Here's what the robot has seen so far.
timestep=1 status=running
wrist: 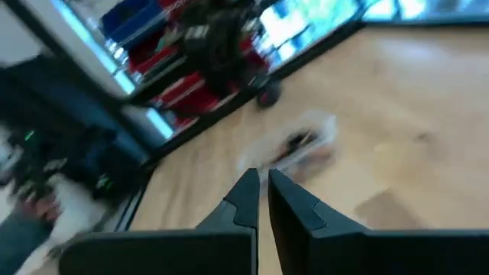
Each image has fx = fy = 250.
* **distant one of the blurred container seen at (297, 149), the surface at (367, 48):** the surface at (367, 48)
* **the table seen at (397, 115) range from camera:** 325 millimeters
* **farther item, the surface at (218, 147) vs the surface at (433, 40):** the surface at (218, 147)
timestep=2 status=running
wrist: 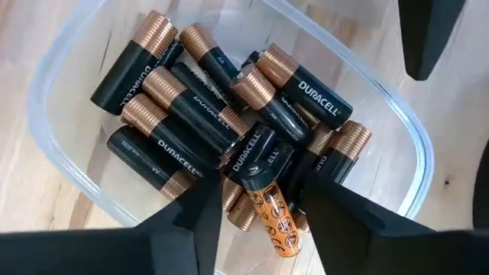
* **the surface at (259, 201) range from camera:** 105 millimeters
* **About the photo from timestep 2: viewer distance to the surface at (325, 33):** 140 millimeters
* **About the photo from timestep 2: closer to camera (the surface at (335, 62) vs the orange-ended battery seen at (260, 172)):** the orange-ended battery seen at (260, 172)
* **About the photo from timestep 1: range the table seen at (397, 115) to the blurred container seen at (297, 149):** 145 millimeters
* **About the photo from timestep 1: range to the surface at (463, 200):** 203 millimeters
